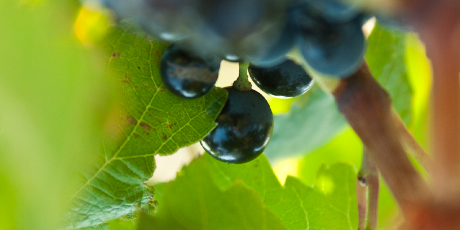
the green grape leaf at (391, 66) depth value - 15 cm
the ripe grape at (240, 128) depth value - 10 cm
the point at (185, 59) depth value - 9 cm
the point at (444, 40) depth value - 5 cm
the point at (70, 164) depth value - 5 cm
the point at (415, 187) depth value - 6 cm
